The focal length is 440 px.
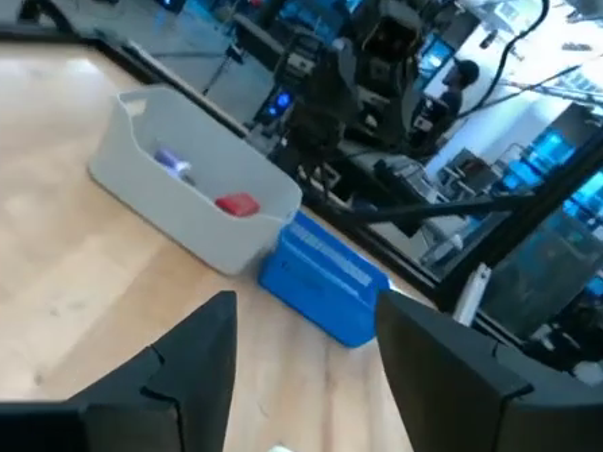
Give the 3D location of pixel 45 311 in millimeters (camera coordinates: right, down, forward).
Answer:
(-158, 52, 255)

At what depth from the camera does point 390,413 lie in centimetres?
42.2

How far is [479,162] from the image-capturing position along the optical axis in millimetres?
3967

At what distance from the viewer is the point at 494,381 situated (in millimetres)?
64

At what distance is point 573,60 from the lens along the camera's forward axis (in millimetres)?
3906

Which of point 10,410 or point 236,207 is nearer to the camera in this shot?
point 10,410

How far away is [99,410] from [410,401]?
0.222 ft

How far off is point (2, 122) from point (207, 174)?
0.701ft

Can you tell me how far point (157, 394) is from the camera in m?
0.057

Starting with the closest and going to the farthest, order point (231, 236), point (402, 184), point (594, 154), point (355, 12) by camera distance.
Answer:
point (231, 236)
point (355, 12)
point (594, 154)
point (402, 184)

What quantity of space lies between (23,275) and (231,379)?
234mm

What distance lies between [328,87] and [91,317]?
292 mm

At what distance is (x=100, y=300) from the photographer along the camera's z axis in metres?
0.291

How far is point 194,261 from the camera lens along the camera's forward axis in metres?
0.402

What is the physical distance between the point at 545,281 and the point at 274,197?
2.091 meters

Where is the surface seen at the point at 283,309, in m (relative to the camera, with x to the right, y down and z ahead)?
(-0.019, 0.084, 0.438)

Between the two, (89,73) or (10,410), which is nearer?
(10,410)

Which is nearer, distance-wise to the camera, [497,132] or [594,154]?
[594,154]

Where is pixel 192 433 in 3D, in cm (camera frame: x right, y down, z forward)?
(-1.7, 3.1, 6.4)

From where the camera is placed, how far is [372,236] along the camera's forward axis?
2.592ft

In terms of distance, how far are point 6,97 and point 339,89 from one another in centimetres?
32.1

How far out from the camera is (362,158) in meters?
0.992

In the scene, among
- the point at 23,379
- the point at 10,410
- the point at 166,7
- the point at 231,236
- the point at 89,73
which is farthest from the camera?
the point at 166,7
